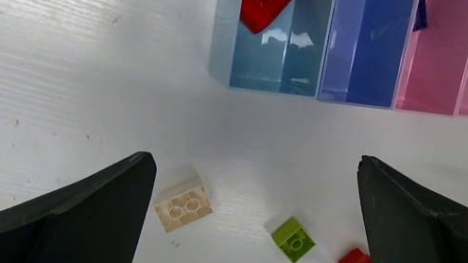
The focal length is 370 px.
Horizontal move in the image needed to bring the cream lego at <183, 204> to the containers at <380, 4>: right.
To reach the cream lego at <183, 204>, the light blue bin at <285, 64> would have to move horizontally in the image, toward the left.
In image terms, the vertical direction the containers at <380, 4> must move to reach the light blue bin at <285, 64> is down.
